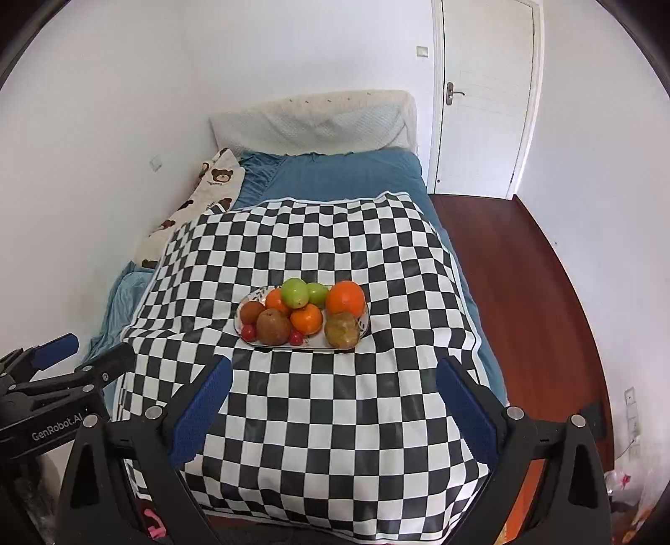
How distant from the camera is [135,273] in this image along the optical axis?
100.8cm

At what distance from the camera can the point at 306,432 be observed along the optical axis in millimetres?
384

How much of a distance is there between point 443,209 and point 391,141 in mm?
716

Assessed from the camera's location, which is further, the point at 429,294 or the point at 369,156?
the point at 369,156

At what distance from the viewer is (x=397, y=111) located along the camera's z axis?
4.895 feet

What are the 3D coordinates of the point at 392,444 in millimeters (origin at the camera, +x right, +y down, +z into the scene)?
(95, 256, 350)

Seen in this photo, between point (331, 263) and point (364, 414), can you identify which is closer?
point (364, 414)

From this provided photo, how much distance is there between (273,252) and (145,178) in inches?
46.43

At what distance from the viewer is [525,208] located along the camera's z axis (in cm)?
183.5

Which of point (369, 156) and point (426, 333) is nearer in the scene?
point (426, 333)

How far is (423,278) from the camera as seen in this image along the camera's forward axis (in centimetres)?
53.3

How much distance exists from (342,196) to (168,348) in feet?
3.834

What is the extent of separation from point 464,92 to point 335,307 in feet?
6.456

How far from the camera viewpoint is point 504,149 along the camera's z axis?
64.50 inches

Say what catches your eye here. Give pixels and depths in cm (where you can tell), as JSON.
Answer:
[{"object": "checkered cloth", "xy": [318, 251], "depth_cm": 61.3}, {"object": "white door", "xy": [485, 100], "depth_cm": 134.8}, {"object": "oval white plate", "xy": [363, 325]}]

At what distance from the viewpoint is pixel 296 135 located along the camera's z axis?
1.696m

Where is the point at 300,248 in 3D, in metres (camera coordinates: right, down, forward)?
(-0.078, -0.085, 0.615)

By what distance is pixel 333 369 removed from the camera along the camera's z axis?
0.443m
